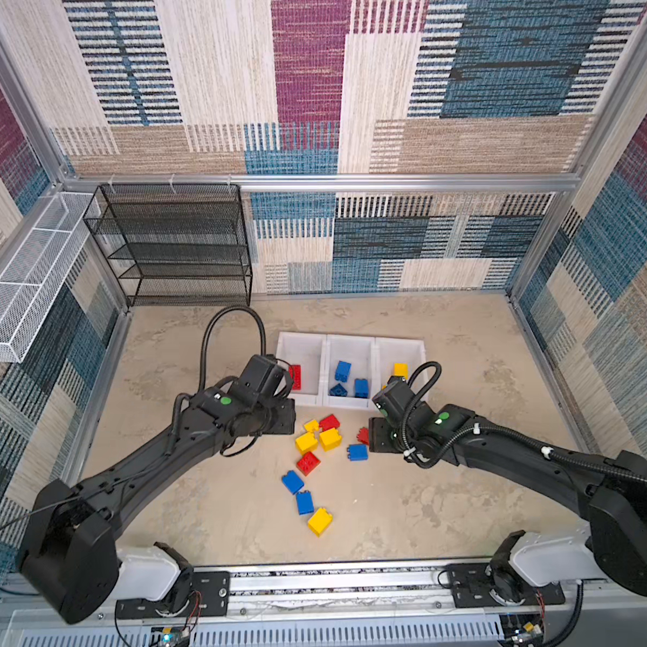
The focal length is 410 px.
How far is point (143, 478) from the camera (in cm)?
46.8
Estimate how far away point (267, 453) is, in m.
0.920
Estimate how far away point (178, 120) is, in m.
0.856
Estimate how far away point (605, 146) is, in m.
0.887
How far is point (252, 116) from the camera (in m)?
0.853
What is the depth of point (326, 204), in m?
1.040
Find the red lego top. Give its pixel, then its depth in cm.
(330, 422), 95.2 cm
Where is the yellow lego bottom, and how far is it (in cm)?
(321, 520), 81.0 cm
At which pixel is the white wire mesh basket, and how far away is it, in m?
(5, 328), 0.712 m
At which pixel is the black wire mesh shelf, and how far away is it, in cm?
(162, 245), 111.3 cm
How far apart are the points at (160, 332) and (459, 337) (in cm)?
83.0
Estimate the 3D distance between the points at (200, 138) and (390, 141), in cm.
41.8
